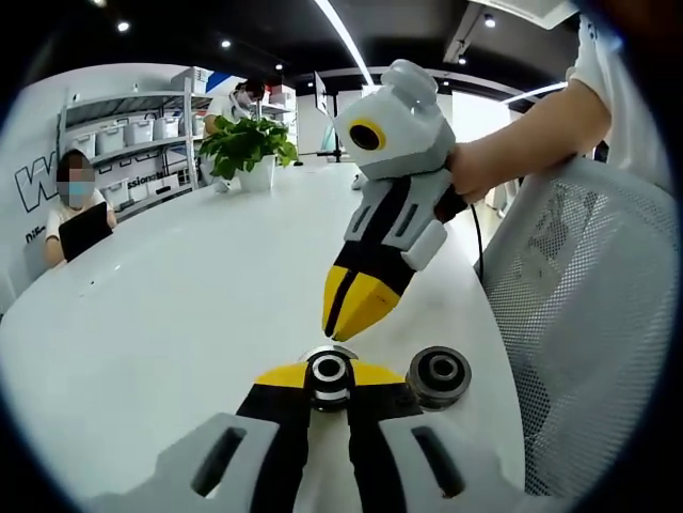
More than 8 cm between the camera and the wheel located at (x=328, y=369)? yes
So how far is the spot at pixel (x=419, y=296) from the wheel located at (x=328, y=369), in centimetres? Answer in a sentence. My estimate is 12.6 cm.
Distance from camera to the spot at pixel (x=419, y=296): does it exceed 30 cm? no
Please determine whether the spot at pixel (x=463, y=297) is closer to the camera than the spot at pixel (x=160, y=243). yes
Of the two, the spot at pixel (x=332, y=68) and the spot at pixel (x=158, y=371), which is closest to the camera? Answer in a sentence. The spot at pixel (x=158, y=371) is the nearer one.
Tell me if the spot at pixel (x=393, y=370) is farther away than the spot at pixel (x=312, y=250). no
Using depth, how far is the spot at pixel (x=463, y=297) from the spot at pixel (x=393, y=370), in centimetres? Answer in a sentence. I'd say 11.7 cm.
